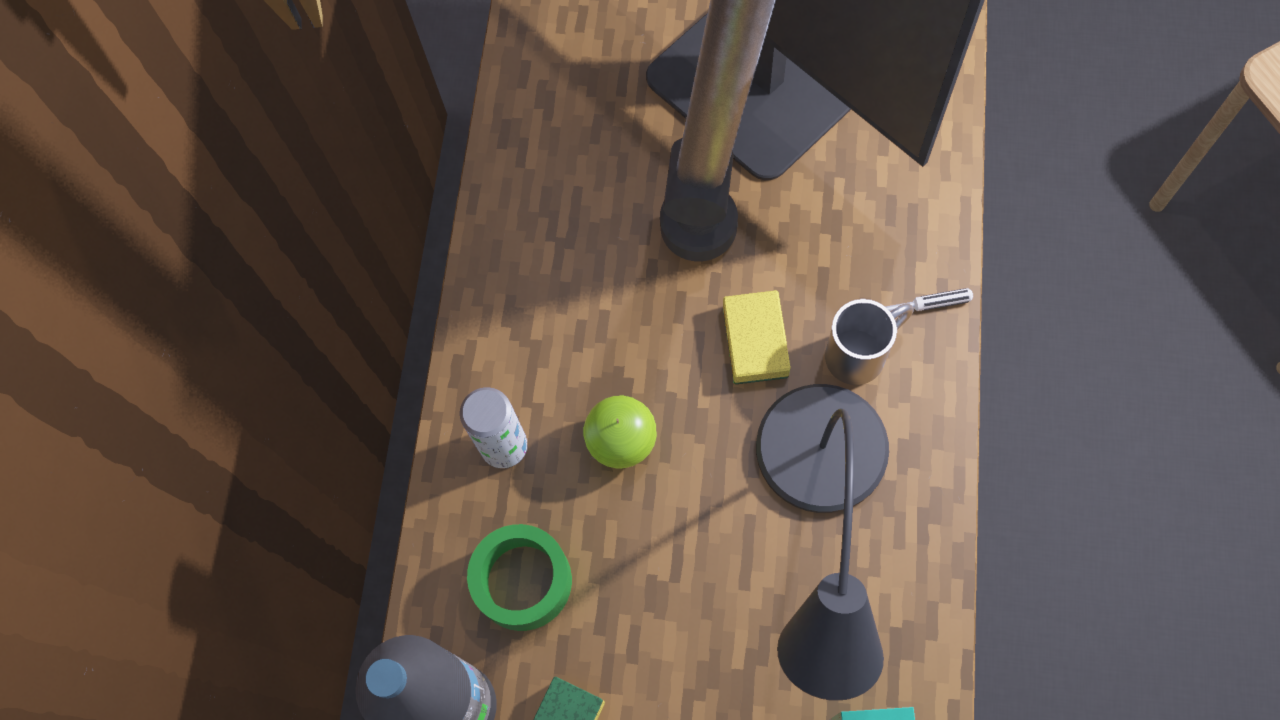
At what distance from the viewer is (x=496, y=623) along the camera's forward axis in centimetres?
133.7

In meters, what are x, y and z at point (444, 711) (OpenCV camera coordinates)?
(-0.168, 0.303, 1.085)

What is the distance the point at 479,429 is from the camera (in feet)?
4.18

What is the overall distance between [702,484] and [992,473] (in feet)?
3.38

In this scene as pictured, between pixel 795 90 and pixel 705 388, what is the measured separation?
394 millimetres

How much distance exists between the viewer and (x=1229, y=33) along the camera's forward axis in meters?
2.52

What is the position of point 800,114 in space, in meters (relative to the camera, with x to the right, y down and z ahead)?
(0.194, -0.296, 1.519)

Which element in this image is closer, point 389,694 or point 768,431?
point 389,694

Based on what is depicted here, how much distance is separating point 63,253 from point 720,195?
649 mm

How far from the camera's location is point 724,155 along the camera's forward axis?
1.27 metres

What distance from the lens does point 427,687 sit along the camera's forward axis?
106.3 centimetres

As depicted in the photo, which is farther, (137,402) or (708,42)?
(137,402)

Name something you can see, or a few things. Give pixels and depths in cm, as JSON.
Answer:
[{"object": "monitor", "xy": [848, 57], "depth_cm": 130.5}, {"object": "sponge", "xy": [756, 337], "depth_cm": 140.5}]

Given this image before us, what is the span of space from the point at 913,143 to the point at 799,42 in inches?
6.53

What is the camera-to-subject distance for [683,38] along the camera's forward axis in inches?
61.49

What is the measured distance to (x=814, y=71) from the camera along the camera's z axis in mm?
1381

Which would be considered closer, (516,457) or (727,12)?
(727,12)

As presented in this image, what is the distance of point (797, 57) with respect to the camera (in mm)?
1387
